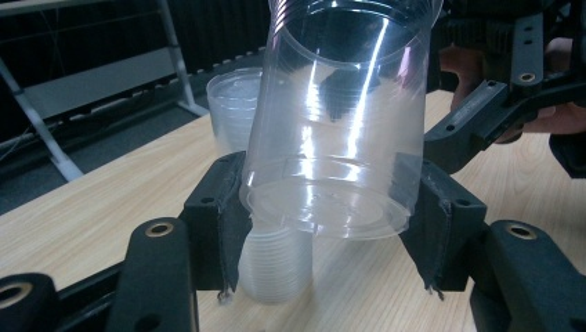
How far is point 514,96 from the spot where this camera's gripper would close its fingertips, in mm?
84

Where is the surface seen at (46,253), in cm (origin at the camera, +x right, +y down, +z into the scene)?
(-25.4, 9.1, 30.7)

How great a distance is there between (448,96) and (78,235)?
62.1cm

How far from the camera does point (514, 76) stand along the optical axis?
0.12 meters

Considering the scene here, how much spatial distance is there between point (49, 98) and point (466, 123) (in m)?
1.69

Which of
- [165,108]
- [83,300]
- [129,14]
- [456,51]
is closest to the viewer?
[83,300]

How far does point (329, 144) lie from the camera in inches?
2.94

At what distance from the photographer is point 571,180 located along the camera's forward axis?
35.7 cm

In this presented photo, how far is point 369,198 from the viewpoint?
75mm

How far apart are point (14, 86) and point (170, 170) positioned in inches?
49.33

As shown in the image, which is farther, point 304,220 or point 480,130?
point 480,130

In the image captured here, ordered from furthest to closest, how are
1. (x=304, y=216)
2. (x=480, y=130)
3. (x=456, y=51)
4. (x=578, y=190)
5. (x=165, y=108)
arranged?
1. (x=165, y=108)
2. (x=578, y=190)
3. (x=456, y=51)
4. (x=480, y=130)
5. (x=304, y=216)

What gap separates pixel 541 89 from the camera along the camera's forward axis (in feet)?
0.37

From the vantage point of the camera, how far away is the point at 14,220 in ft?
1.14

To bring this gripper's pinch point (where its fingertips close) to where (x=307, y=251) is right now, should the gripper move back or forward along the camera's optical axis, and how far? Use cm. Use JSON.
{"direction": "forward", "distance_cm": 12.4}

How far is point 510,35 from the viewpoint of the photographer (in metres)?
0.14

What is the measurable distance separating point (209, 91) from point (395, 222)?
12.6 centimetres

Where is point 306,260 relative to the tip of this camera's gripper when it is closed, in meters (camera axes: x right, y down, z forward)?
(0.001, 0.070, 0.127)

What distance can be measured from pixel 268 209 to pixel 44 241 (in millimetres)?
358

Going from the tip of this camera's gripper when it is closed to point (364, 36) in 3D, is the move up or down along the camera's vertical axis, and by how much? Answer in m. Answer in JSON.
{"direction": "up", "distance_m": 0.040}

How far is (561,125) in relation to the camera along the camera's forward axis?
191mm

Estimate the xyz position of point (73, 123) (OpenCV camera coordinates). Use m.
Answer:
(-1.303, -0.251, 1.778)

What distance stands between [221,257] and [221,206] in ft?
0.04

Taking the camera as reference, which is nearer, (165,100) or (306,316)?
(306,316)

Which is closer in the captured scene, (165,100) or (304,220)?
(304,220)

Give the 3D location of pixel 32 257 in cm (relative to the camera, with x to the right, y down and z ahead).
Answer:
(-26.5, 9.4, 30.4)

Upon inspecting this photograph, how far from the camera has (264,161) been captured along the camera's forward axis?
0.259 ft
